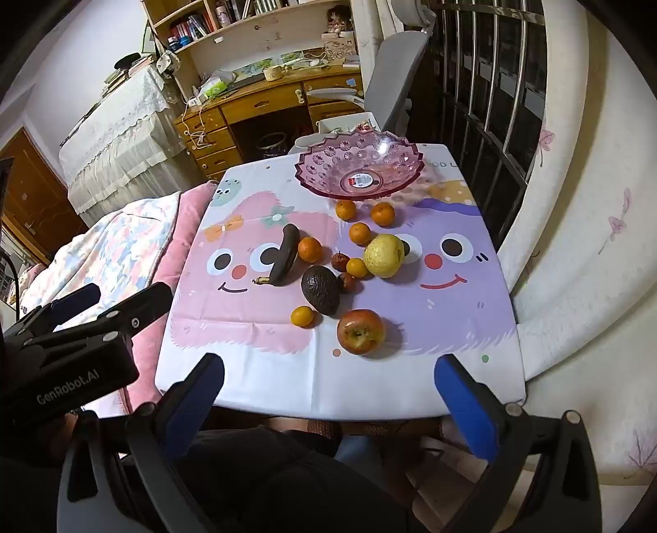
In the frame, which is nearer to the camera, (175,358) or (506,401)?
(506,401)

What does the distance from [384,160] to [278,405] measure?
0.560 meters

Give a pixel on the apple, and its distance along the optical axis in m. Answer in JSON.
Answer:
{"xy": [360, 331], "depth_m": 0.325}

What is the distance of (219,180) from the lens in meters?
1.551

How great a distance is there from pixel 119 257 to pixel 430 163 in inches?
47.57

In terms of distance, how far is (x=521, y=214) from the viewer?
0.922 feet

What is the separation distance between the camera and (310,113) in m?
1.168

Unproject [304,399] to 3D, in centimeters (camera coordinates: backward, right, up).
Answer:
(-34.1, -3.8, -17.2)

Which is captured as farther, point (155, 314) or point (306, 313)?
point (306, 313)

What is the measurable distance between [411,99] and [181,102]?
1487mm

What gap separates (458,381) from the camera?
0.300 feet

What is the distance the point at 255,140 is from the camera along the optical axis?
156.1 cm

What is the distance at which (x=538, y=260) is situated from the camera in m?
0.300

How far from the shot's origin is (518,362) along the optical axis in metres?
0.298

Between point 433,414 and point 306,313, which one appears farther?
point 306,313

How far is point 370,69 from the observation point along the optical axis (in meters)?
0.801

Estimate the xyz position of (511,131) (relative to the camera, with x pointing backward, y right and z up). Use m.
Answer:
(-0.393, 0.428, 0.355)

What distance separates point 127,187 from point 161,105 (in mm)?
668
